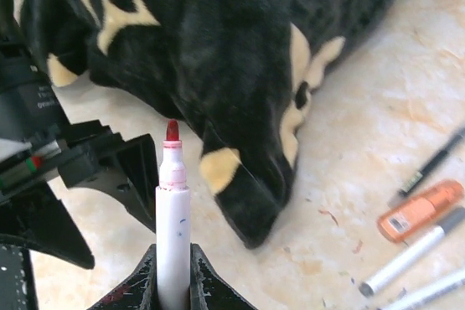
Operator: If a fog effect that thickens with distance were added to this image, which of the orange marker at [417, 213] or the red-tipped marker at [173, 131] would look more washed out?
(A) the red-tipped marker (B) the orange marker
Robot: (B) the orange marker
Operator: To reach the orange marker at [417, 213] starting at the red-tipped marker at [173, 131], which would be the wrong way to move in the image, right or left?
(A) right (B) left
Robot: (B) left
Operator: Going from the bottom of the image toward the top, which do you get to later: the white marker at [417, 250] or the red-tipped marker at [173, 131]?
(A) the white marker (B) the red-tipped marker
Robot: (B) the red-tipped marker
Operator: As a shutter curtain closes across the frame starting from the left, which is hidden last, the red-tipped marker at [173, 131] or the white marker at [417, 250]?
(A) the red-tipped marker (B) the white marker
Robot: (B) the white marker
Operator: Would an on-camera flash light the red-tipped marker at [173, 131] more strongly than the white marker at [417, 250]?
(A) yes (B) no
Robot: (A) yes
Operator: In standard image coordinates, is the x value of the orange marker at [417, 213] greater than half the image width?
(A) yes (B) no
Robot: (A) yes
